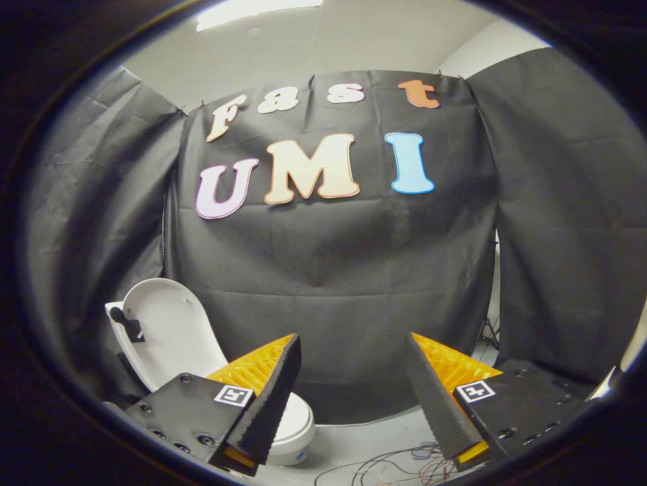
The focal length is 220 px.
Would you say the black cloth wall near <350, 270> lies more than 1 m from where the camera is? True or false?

false

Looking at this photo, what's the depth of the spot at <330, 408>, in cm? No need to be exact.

81 cm

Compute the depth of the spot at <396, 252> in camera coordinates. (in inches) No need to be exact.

30 in

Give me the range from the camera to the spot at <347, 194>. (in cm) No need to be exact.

75 cm

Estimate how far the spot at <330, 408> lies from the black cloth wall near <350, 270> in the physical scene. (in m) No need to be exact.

0.84 m

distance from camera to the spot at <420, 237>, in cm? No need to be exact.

76 cm

